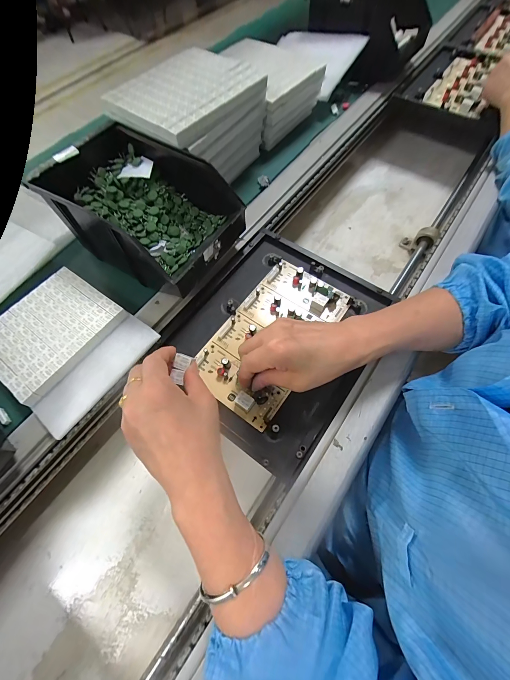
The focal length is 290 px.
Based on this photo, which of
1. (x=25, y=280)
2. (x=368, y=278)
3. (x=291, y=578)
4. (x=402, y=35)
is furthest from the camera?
(x=402, y=35)

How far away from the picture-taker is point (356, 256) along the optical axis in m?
0.568

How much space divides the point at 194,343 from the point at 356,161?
2.013 feet

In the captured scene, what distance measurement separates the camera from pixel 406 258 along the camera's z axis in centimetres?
56.7

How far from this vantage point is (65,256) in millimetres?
430

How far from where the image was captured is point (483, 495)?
0.622 feet

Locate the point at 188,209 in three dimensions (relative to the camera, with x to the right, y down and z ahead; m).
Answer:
(-0.100, -0.195, 0.429)

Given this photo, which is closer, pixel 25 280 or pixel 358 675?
pixel 358 675

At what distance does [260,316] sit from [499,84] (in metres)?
0.729

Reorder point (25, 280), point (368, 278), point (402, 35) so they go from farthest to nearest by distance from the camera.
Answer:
point (402, 35) > point (368, 278) > point (25, 280)

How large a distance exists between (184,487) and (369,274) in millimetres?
493

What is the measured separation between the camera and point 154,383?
24.1 centimetres

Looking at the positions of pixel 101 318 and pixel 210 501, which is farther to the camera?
pixel 101 318

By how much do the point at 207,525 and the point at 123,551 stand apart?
0.243m

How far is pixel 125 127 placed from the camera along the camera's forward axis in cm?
40.0

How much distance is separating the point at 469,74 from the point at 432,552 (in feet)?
3.403

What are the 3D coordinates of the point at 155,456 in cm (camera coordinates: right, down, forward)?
(-8.0, 9.5, 23.3)

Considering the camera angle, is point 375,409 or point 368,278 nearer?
point 375,409

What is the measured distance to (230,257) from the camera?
439 mm

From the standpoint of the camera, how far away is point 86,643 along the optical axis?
13.25 inches

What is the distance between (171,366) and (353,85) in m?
0.749

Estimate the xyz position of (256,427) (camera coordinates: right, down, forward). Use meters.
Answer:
(0.002, 0.103, 0.336)

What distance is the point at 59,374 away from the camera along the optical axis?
0.344 metres
